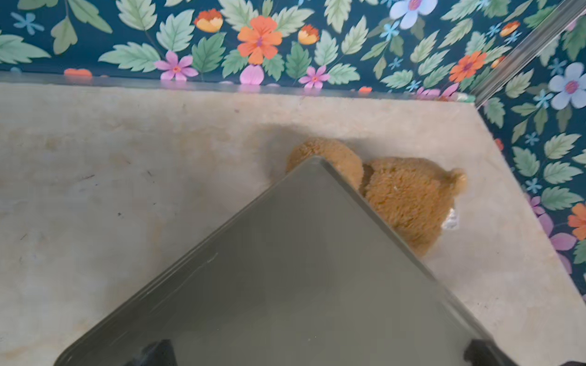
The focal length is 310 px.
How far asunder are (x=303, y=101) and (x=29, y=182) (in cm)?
40.3

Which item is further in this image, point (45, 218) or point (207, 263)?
point (45, 218)

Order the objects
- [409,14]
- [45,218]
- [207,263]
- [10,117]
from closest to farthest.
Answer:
[207,263]
[45,218]
[10,117]
[409,14]

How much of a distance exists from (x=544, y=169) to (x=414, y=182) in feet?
1.613

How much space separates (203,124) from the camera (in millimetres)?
500

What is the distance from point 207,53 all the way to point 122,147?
7.50 inches

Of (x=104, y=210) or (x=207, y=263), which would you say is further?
(x=104, y=210)

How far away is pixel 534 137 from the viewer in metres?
0.662

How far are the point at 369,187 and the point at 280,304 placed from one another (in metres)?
0.240

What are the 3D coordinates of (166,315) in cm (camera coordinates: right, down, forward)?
(-6.7, 6.7, 17.8)

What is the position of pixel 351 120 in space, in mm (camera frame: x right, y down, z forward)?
(117, -114, 602)

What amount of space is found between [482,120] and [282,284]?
75.2 centimetres

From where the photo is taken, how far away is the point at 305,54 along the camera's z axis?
1.848 feet

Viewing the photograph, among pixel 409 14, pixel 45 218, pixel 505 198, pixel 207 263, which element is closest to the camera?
pixel 207 263

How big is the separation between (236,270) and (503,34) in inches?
29.37

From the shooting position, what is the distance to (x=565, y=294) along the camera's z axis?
56.0 cm

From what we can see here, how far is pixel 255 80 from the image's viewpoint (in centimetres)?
58.6

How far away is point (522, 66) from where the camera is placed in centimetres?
66.9

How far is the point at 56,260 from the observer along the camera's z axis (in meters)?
0.365

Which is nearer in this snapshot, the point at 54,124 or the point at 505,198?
the point at 54,124

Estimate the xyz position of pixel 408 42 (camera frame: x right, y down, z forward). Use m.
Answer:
(0.229, -0.260, 0.591)

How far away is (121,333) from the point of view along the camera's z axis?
6.64 inches

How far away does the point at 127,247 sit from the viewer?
1.278 ft
